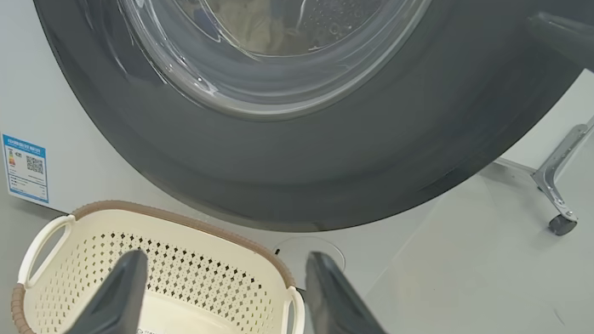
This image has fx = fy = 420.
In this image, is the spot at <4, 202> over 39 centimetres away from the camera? Yes
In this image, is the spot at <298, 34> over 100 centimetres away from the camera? No
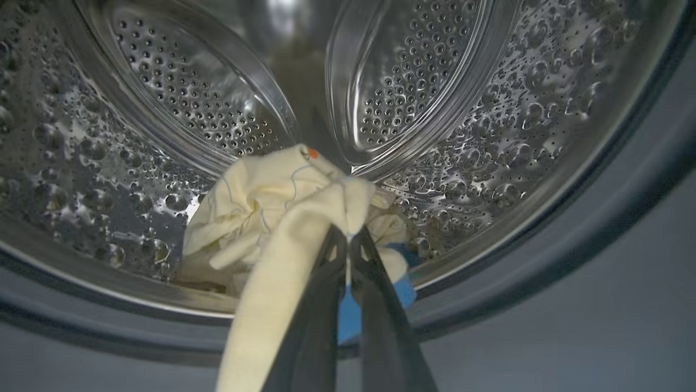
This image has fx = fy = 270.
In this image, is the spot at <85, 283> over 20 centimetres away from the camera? No
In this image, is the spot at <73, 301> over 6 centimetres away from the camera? Yes
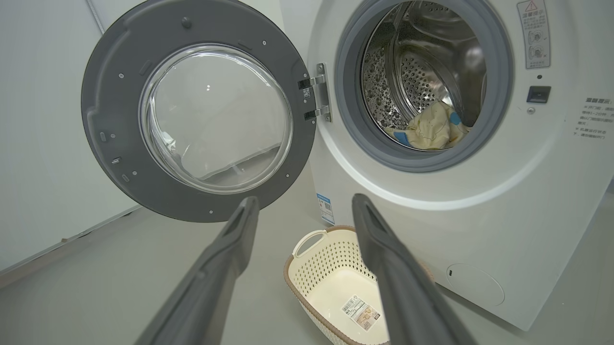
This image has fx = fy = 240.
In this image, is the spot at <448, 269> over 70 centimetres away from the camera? No
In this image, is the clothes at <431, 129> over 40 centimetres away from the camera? Yes
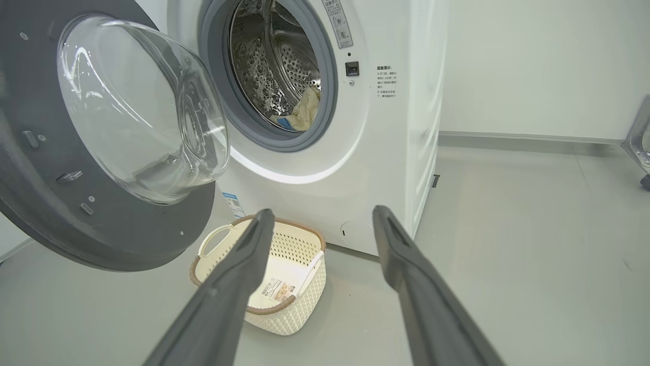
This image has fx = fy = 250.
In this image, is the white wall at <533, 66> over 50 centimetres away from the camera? Yes
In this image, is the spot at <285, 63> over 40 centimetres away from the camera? Yes
